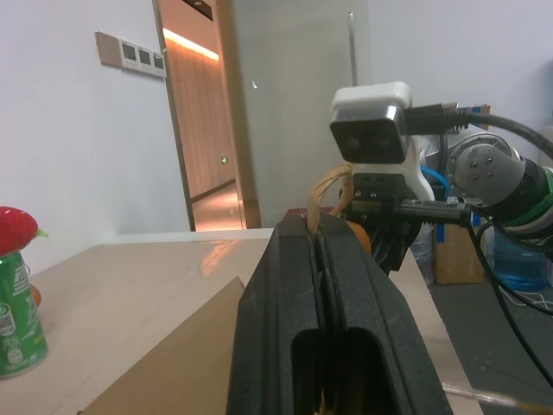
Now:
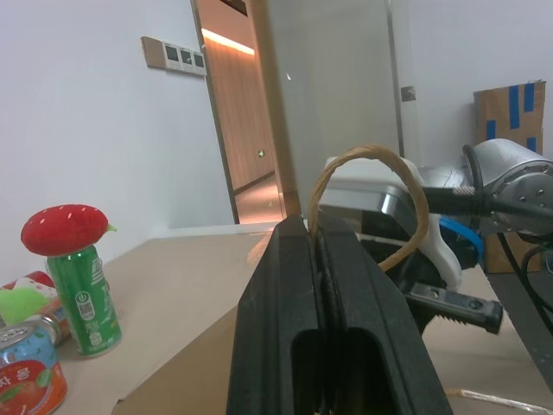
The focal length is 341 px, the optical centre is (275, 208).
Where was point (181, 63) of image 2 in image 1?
[138, 63]
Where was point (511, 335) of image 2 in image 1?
[448, 348]
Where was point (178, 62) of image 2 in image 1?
[135, 62]
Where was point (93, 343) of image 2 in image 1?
[12, 361]
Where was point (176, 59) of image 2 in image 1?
[134, 58]
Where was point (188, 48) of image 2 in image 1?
[147, 48]
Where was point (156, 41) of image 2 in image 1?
[112, 38]
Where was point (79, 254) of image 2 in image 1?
[0, 261]
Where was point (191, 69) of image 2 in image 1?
[149, 70]
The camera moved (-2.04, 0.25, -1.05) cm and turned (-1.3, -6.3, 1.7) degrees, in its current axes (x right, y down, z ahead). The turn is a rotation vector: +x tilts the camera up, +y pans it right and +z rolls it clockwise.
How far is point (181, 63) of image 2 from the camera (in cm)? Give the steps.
Same point in image 1: (138, 63)
Lens distortion: small
Without the rotation = (138, 63) rotated by (1.3, 6.3, -1.7) degrees = (175, 63)
Disparity in x = 175 - 181 = -6 px, too small to triangulate
Depth by eye ≈ 116.5 cm
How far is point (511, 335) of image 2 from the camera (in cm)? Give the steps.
Same point in image 1: (448, 348)
Lens distortion: too large to triangulate
Depth by eye ≈ 33.6 cm
